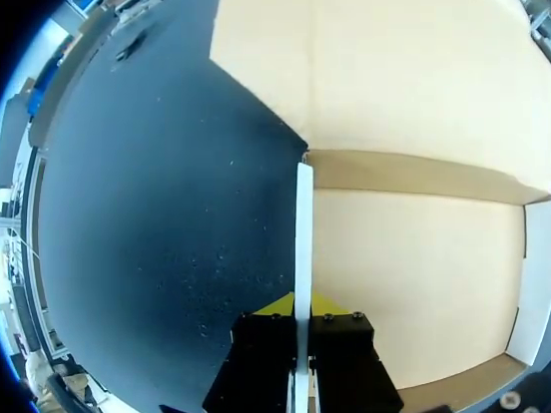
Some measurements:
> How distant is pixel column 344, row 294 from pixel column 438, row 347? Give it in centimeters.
I'd say 8.9 cm.
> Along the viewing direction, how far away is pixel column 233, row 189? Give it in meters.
It's roughly 0.124 m from the lens.
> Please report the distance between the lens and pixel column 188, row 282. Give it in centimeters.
Pixel column 188, row 282 sits about 12.2 cm away.
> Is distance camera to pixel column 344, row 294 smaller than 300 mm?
yes
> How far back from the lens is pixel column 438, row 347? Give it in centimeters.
The depth is 8.7 cm.
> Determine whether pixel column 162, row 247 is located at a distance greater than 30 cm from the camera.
no
